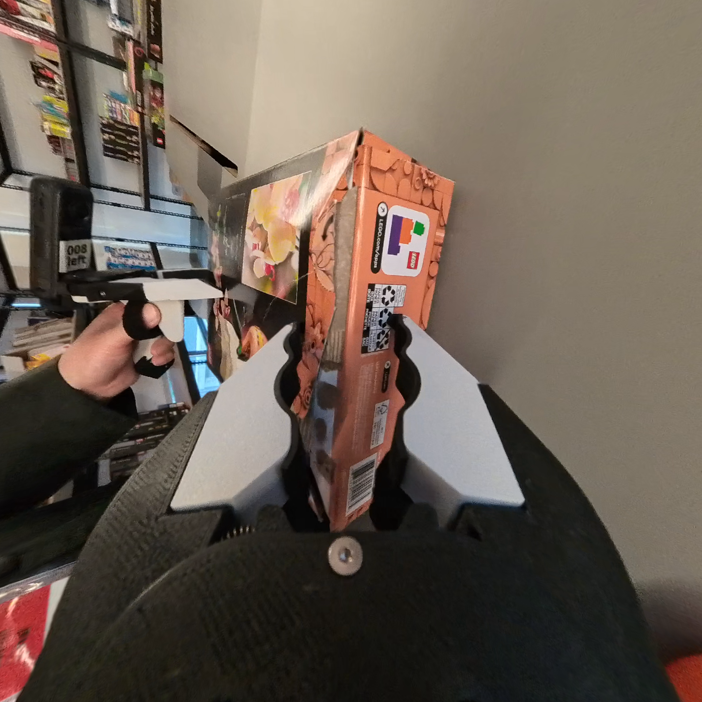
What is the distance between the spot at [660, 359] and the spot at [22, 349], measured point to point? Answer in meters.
about 2.582 metres

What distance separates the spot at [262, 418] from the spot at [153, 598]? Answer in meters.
about 0.042 metres

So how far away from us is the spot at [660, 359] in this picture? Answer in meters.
about 0.097 metres

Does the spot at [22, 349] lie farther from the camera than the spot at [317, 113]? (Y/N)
Y

